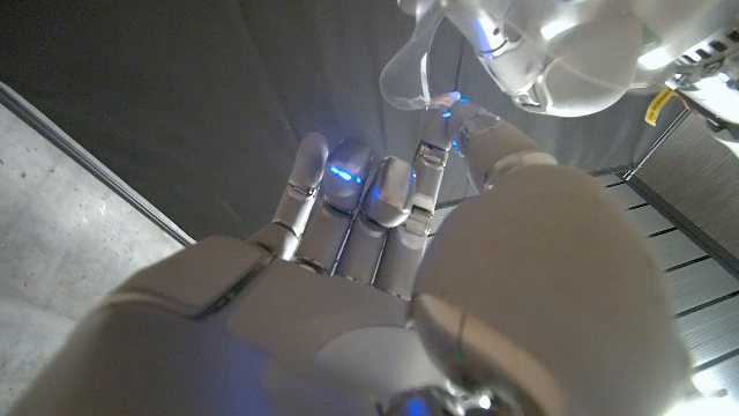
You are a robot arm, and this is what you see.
Q1. Let me know the depth of the spot at (284, 336). (in centimetres) Digits only.
A1. 5.8

Q2. Does the spot at (271, 304) appear closer to the camera than the spot at (428, 133) in this picture?
A2. Yes.

Q3. How much distance separates the camera from the spot at (308, 87), in centimetres? Digits only.
A3. 49.2

Q4. Compute the depth of the spot at (634, 96) in camera coordinates. (in centimetres) Digits only.
A4. 70.5

Q5. Find the real distance, not the image one, between the spot at (271, 304) and the spot at (246, 102). (in centimetres) Digits only.
A5. 52.8

Q6. please estimate depth for the spot at (246, 102)
(in centimetres) Digits only.
A6. 48.9

Q7. At what distance from the camera does the spot at (239, 74) appear, in centimetres? Digits only.
A7. 45.1

